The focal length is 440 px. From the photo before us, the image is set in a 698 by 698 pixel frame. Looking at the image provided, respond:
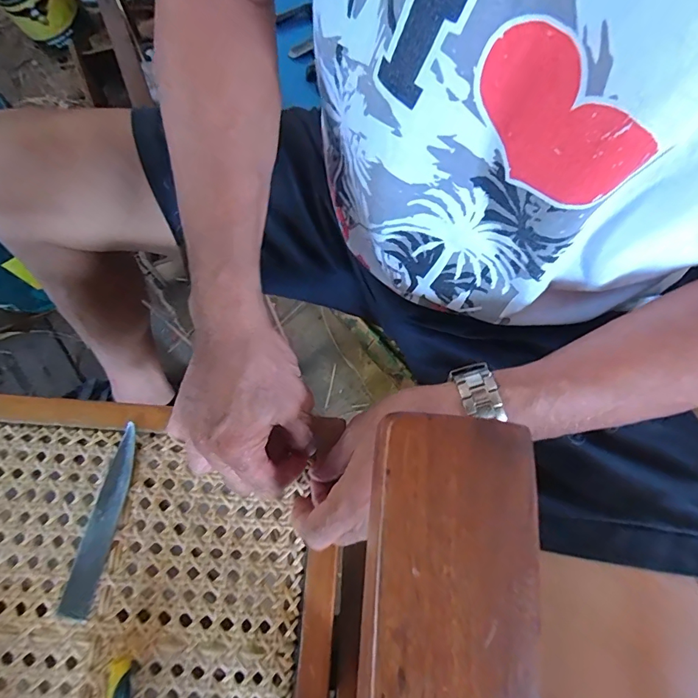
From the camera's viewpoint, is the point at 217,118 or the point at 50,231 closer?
the point at 217,118

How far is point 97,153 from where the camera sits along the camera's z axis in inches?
16.05

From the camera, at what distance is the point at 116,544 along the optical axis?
1.103 feet

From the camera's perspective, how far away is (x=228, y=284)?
272 millimetres

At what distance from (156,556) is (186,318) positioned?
0.630 metres

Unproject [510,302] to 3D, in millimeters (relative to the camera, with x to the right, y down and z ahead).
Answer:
(115, -33, 312)

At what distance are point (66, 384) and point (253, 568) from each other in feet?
2.255

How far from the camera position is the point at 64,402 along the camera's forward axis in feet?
1.231

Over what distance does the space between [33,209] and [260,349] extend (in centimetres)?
29.3

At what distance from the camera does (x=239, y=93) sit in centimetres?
27.6

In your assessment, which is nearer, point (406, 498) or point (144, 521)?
point (406, 498)

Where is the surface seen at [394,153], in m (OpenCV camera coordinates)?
(0.026, -0.110, 0.246)

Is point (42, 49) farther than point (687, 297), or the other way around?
point (42, 49)

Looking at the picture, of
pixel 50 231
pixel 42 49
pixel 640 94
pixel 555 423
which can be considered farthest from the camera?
pixel 42 49

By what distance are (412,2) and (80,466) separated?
1.254 ft

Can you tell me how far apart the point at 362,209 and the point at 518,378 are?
6.16 inches

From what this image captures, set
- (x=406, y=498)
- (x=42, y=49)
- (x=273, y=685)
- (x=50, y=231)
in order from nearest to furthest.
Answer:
1. (x=406, y=498)
2. (x=273, y=685)
3. (x=50, y=231)
4. (x=42, y=49)

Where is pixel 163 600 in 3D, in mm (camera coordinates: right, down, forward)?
(-138, 187, 325)

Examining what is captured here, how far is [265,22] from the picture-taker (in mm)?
288

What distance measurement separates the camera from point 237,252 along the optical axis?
0.278 meters

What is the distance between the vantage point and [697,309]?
0.878 feet

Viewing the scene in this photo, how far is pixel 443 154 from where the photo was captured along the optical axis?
23.7 cm

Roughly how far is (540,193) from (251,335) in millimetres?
184
